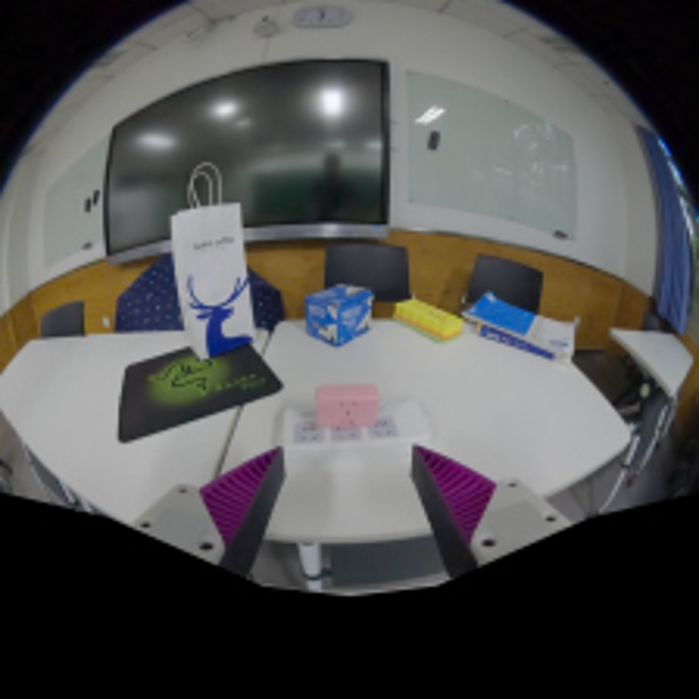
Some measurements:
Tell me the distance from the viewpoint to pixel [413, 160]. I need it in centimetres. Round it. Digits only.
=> 127
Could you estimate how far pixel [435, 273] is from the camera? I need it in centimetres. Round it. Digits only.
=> 162
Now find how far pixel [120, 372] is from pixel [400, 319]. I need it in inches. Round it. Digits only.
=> 26
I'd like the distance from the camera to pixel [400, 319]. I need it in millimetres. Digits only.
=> 650
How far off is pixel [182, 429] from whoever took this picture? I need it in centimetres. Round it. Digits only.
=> 33
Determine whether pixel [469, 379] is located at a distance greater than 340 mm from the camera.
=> Yes.
